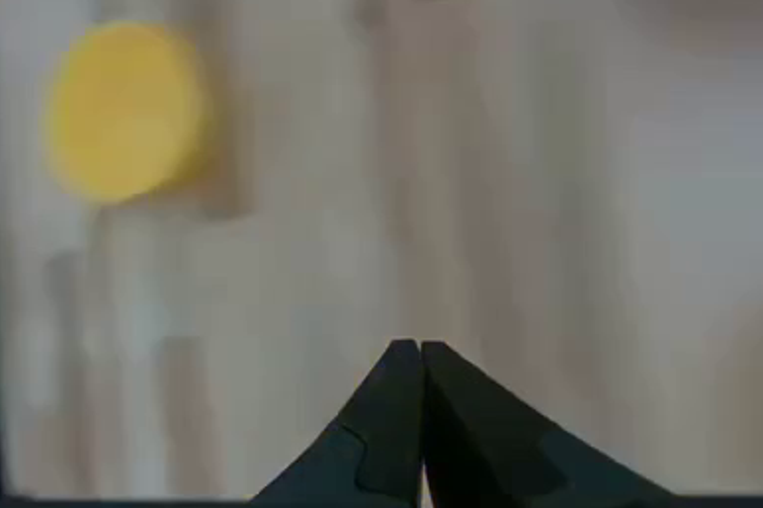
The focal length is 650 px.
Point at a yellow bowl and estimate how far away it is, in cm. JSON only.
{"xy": [127, 103], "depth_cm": 44.2}
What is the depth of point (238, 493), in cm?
43.4
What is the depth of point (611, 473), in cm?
6.3
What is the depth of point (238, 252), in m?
0.44
